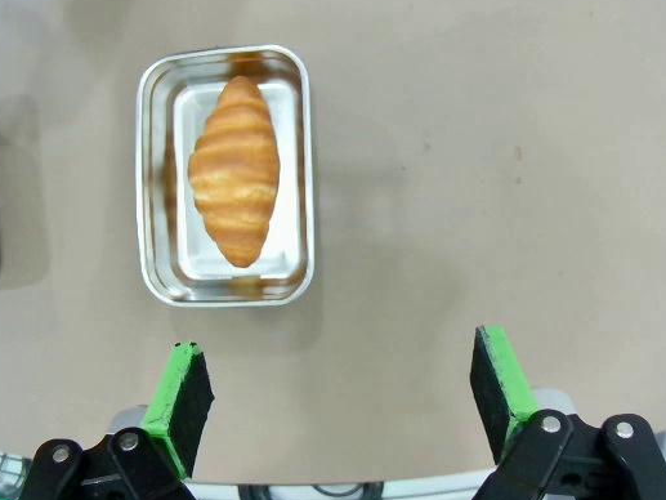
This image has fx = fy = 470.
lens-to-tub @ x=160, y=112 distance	358 millimetres.
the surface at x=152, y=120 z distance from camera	354 millimetres.
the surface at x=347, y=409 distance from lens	386 millimetres.
